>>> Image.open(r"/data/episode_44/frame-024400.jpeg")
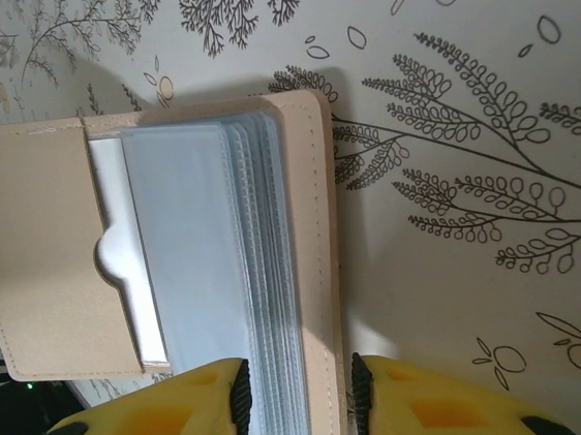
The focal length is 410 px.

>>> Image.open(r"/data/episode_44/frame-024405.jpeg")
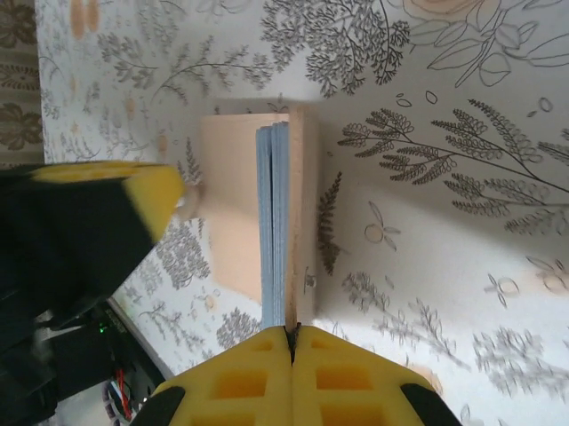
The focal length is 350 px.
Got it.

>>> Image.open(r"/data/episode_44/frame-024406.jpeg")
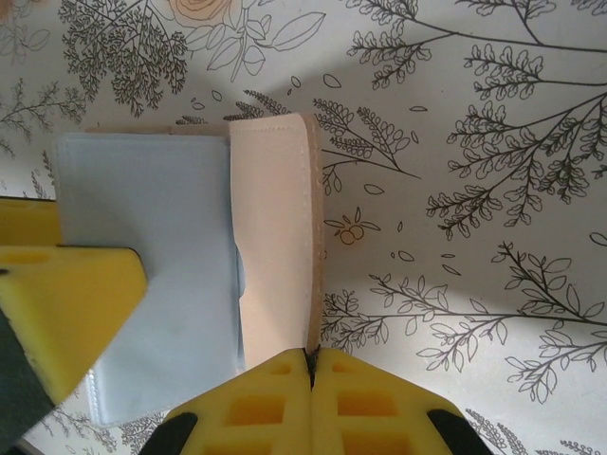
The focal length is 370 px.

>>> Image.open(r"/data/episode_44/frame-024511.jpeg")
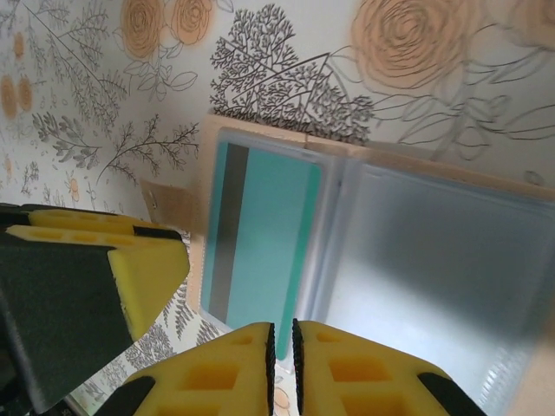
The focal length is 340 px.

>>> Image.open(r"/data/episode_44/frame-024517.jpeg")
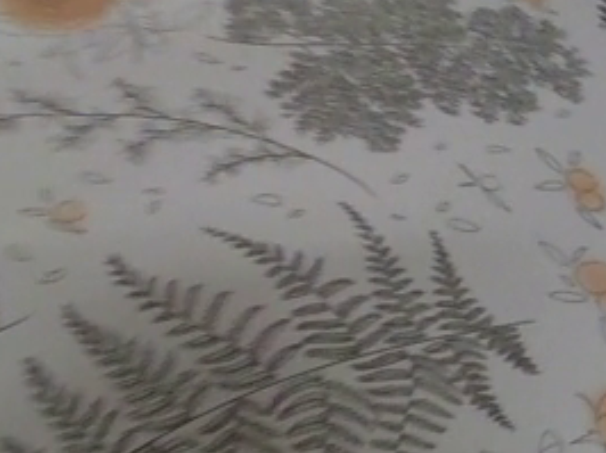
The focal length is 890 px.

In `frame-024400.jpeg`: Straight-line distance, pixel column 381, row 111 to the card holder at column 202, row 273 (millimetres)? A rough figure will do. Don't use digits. sixty-eight millimetres
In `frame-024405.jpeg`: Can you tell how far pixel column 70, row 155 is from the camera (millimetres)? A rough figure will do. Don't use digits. four hundred seven millimetres
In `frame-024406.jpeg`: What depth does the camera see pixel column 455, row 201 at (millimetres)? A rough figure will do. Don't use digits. one hundred seven millimetres
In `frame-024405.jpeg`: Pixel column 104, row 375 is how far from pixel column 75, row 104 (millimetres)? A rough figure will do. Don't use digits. two hundred ninety-one millimetres
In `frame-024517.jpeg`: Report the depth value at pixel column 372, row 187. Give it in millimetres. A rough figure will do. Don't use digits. two hundred seventy-eight millimetres
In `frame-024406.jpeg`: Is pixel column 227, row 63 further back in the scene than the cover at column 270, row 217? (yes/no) yes
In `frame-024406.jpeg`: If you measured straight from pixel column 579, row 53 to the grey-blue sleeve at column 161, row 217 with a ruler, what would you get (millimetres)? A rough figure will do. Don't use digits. one hundred twenty millimetres
